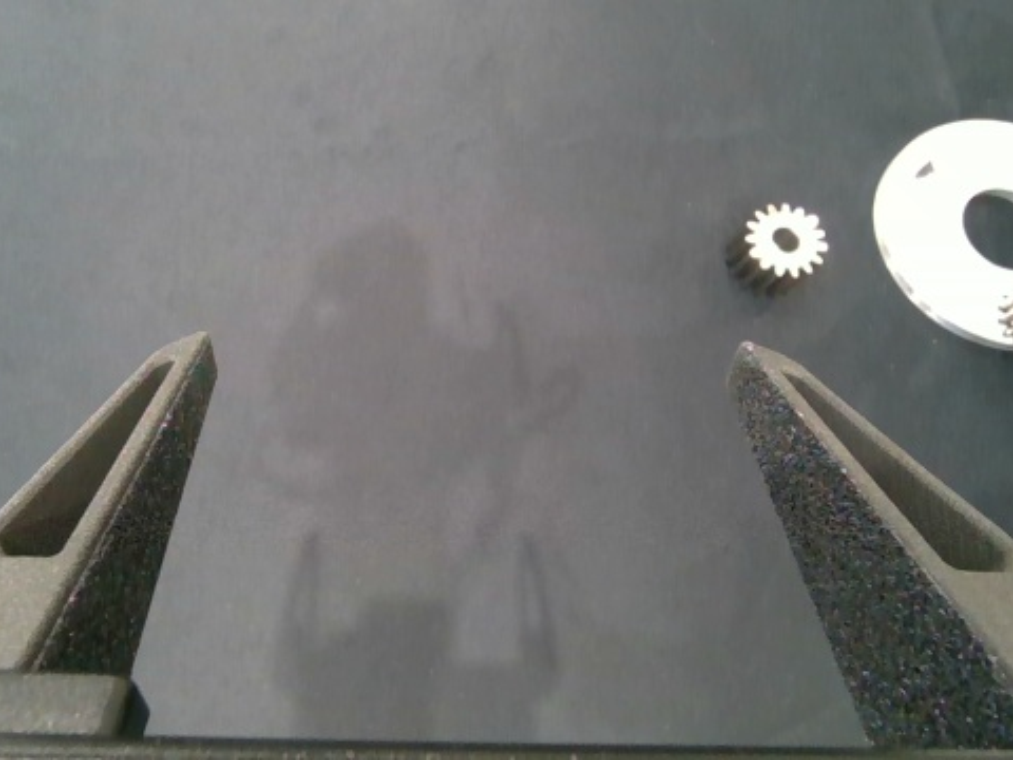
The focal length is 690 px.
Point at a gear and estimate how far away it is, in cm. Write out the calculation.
Position in the image: (779, 252)
Endpoints: (757, 287), (803, 212)
Size in the image = sqrt((803 - 757)^2 + (287 - 212)^2) = 88 px
True size ≈ 4.4 cm
Distance from the camera = focal length * true size / size in the image = 690 * 4.4 / 88 = 34.5 cm
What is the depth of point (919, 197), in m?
0.385
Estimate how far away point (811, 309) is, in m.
0.370
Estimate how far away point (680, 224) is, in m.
0.381
